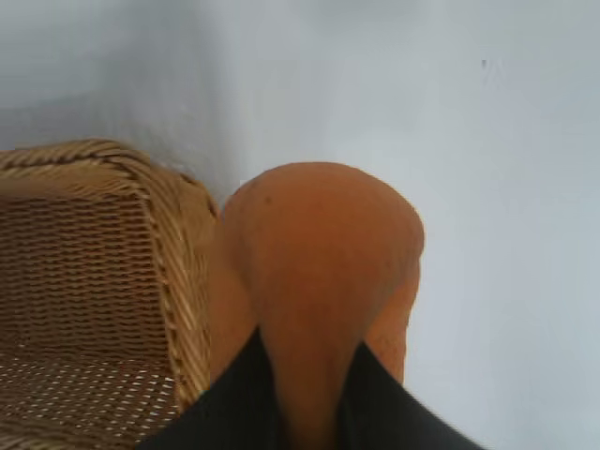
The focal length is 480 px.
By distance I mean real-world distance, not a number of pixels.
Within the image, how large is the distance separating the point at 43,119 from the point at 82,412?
205 mm

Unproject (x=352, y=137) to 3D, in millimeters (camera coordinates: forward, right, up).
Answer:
(280, 29, 45)

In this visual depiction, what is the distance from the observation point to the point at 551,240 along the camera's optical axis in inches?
10.08

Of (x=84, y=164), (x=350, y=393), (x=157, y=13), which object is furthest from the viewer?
(x=157, y=13)

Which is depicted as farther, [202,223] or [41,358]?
[41,358]

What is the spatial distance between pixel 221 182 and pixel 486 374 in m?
0.197

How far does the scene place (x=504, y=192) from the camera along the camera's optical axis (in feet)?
0.851

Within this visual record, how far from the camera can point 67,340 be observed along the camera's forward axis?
1.233 ft

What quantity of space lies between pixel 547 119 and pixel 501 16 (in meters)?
0.057

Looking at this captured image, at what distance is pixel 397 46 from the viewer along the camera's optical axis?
0.264 m

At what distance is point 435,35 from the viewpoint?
0.258 metres

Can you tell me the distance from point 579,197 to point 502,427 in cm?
13.8

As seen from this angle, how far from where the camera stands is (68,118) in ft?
1.122

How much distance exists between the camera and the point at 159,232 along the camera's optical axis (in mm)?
224

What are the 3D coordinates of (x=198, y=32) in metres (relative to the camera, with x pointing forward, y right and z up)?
(0.301, -0.065, 0.114)

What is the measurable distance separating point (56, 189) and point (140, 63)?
0.100 metres

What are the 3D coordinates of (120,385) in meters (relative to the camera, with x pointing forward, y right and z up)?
(0.334, -0.126, -0.118)

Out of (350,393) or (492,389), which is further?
(492,389)

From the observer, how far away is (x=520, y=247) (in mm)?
262

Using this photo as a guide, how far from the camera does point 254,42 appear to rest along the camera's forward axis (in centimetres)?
29.0

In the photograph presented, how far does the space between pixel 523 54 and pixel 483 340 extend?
0.512 feet

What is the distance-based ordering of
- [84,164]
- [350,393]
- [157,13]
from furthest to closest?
[157,13] → [84,164] → [350,393]
